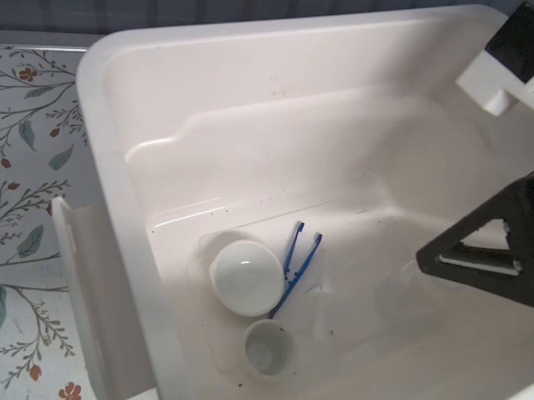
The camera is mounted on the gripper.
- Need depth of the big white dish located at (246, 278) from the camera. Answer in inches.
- 12.8 in.
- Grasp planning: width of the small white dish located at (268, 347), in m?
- 0.038 m.
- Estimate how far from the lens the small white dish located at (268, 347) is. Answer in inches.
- 11.6 in.
